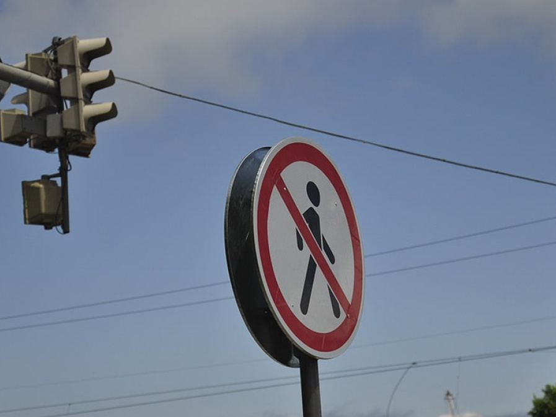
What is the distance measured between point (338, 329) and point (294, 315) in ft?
1.01

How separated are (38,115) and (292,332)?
3.69m

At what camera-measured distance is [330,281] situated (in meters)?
3.63

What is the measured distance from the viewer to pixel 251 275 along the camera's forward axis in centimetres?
352

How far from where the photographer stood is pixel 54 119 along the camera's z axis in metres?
6.41

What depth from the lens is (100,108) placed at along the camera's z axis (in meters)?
6.36

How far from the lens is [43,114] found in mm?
6487

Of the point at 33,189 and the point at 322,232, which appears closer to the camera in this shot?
the point at 322,232

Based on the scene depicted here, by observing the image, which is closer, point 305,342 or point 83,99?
point 305,342

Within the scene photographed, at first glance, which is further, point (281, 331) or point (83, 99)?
point (83, 99)

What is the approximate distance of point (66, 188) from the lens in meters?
6.57

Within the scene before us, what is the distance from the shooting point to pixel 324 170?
3900 mm

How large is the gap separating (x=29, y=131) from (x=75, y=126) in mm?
317

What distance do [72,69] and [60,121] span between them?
0.36m

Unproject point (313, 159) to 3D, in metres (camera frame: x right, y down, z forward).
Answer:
(0.14, -0.19, 3.84)

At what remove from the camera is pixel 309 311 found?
347cm

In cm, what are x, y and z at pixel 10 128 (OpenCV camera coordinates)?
(-175, -52, 632)

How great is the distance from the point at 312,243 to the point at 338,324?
1.03ft

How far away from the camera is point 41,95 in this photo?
6.47 metres

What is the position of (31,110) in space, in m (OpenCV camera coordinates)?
(-1.65, -0.66, 6.46)

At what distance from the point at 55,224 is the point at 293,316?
336cm
